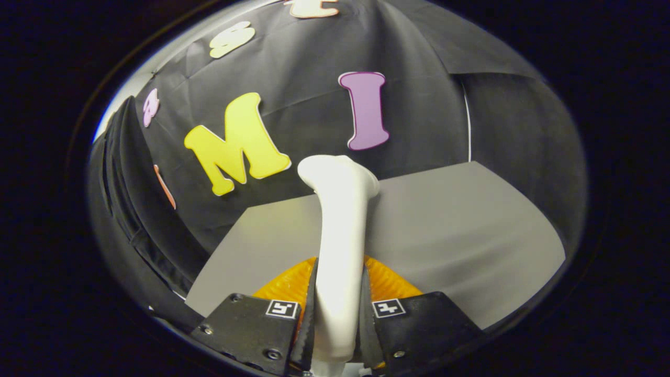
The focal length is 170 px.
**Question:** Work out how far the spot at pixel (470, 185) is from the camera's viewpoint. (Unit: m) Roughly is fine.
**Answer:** Approx. 0.18 m.

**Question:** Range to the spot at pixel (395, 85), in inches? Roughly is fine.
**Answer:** Approx. 15 in.

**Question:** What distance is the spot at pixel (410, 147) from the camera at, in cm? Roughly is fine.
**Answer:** Approx. 49 cm.

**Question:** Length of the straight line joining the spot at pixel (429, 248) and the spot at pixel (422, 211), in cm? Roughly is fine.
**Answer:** Approx. 6 cm.

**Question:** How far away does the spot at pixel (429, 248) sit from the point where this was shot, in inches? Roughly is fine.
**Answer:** Approx. 5 in.

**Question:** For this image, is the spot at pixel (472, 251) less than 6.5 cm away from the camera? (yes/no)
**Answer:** No.

